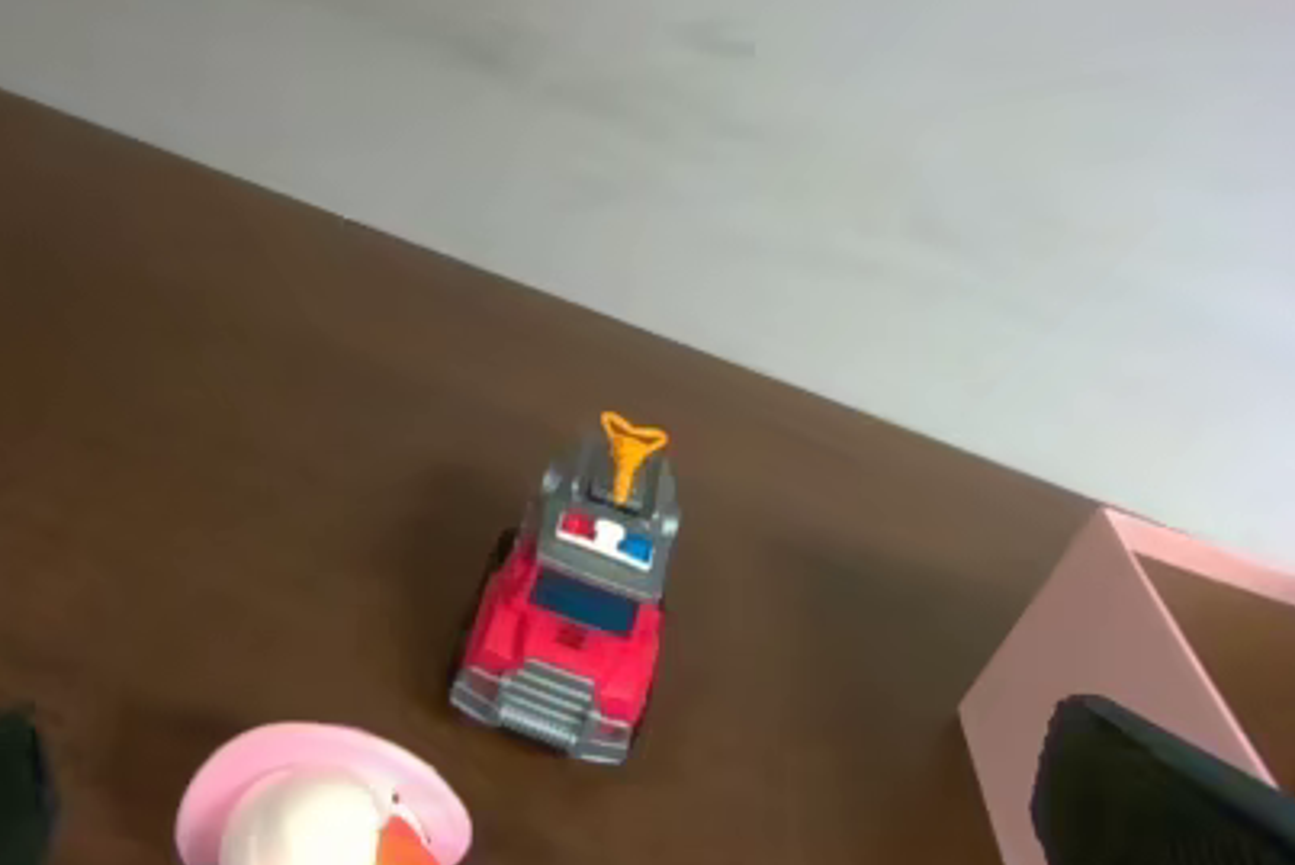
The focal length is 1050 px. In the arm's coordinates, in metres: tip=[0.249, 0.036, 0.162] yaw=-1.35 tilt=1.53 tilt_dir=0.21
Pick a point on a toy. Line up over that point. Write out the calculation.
Toy: pixel (567, 628)
Going straight down, the gripper lands: below the picture
Gap right in the picture ≈ 0.047 m
Gap up in the picture ≈ 0.172 m
Picture right, in the arm's axes = (cos(yaw), sin(yaw)) = (cos(-1.35), sin(-1.35)) = (0.219, -0.976)
Picture up, in the arm's axes = (-sin(yaw), cos(yaw)) = (0.976, 0.219)
Move = gap right * picture right + gap up * picture up = 0.047 * (0.219, -0.976) + 0.172 * (0.976, 0.219) = (0.178, -0.008) m
Goal = tip + move = (0.249, 0.036) + (0.178, -0.008) = (0.427, 0.028) m
Distance to move = sqrt(0.178^2 + (-0.008)^2) = 0.178 m
Already lined up (within 0.02 m)? 0.178 >= 0.02, so no
